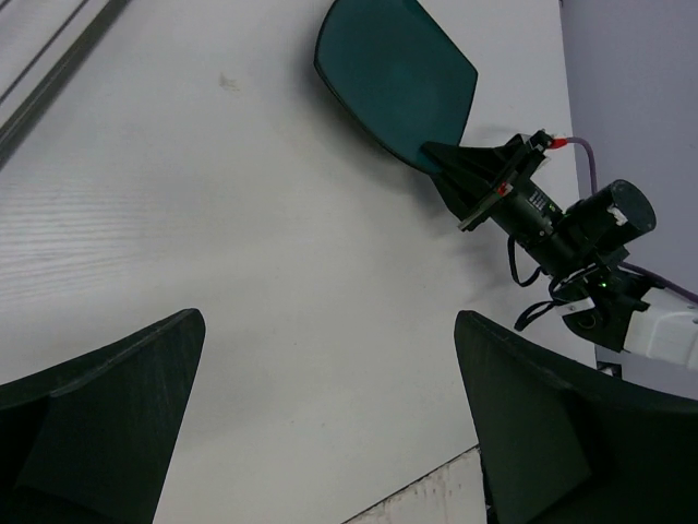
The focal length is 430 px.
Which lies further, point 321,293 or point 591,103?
point 591,103

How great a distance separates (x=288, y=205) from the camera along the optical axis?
41.0 cm

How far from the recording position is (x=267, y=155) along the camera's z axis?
399mm

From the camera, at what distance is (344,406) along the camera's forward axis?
437 mm

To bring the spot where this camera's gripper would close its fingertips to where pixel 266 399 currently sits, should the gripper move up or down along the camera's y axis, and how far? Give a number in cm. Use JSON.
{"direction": "down", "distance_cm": 10.2}

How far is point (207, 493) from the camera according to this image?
14.03 inches

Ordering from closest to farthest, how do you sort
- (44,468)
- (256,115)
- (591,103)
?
(44,468) < (256,115) < (591,103)

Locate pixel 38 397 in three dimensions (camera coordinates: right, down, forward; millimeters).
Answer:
(-53, 22, 73)

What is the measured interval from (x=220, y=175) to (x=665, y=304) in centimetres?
41.9

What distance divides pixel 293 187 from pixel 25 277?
227 mm

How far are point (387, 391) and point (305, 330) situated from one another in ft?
0.41

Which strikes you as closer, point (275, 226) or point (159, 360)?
point (159, 360)

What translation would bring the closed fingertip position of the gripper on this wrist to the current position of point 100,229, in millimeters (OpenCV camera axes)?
(-178, -46, 169)

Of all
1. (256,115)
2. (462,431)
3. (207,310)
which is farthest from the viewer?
(462,431)

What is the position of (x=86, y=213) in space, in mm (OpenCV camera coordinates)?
(-191, -41, 314)

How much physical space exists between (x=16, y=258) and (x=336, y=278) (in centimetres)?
26.3

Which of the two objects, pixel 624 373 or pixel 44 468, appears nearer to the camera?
pixel 44 468

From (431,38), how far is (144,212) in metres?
0.34

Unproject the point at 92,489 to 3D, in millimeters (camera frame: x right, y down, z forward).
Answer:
(-51, 44, 85)

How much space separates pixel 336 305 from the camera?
437mm

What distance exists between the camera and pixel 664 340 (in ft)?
1.25

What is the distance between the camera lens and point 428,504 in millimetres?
497

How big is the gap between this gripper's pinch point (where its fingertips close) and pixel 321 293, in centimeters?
27.8

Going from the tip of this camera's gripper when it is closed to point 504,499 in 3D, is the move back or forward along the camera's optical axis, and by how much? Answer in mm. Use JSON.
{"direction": "back", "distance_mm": 44}

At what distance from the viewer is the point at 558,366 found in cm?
9.2

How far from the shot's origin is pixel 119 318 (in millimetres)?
324

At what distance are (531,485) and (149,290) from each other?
12.44 inches
